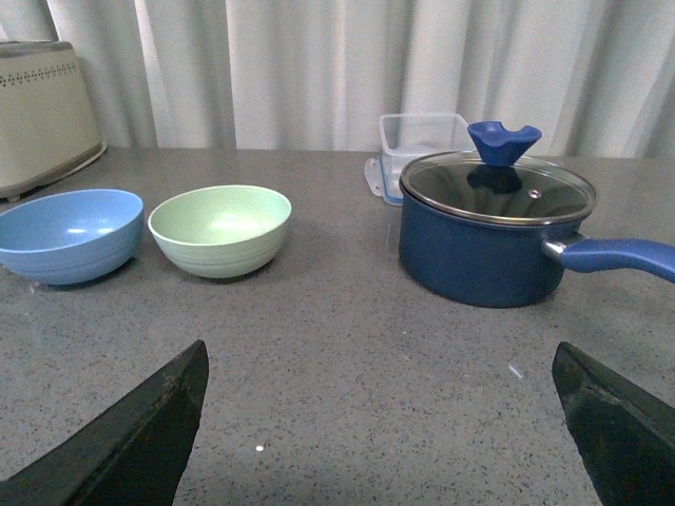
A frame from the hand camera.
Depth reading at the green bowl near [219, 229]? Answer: 46.3 centimetres
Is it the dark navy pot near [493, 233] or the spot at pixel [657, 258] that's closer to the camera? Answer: the spot at pixel [657, 258]
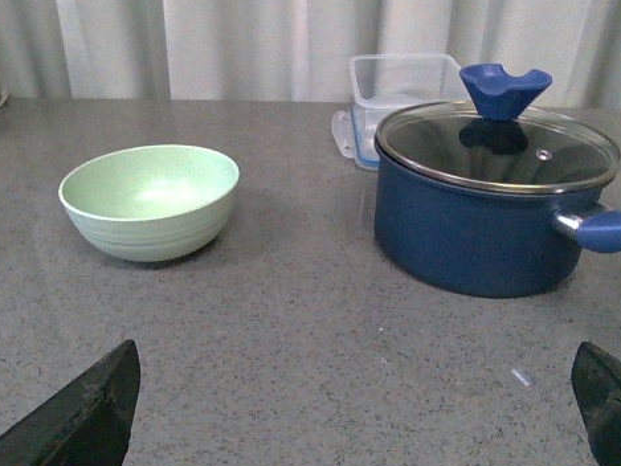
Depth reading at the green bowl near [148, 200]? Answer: 46.0 centimetres
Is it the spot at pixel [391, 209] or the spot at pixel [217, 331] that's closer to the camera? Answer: the spot at pixel [217, 331]
